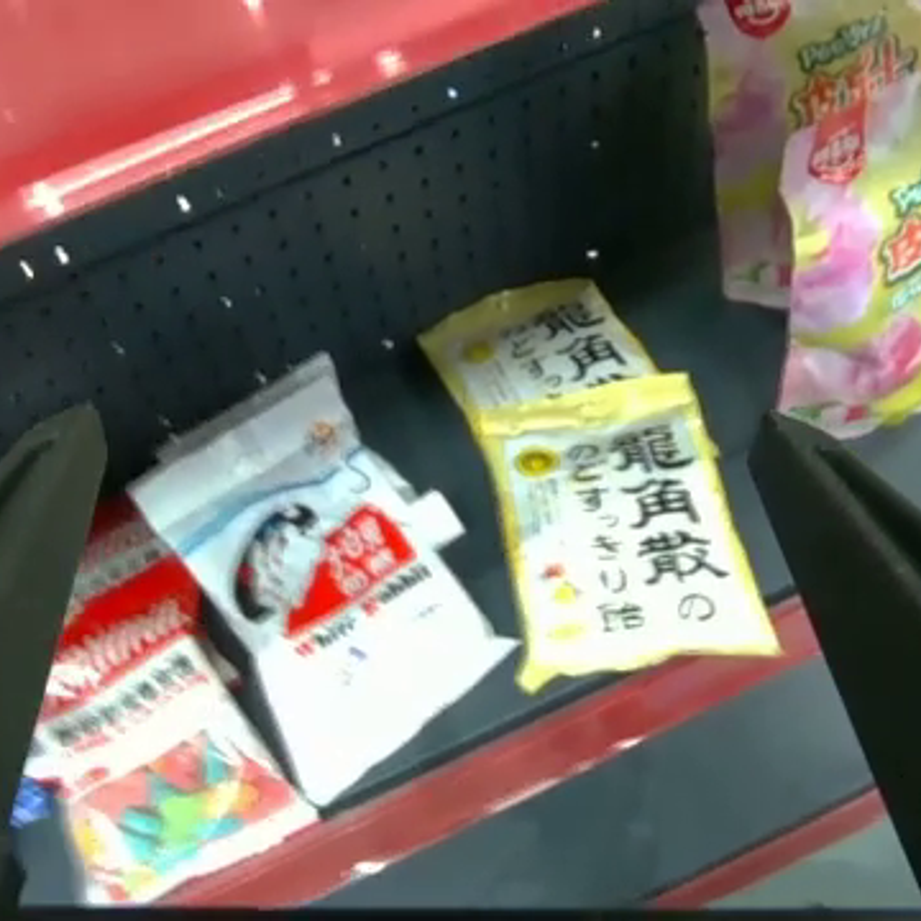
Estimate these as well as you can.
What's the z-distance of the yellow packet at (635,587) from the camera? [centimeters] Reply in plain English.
The yellow packet at (635,587) lies at roughly 45.2 cm from the camera.
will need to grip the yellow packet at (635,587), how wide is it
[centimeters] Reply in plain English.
The span of the yellow packet at (635,587) from edge to edge is 12.3 cm.
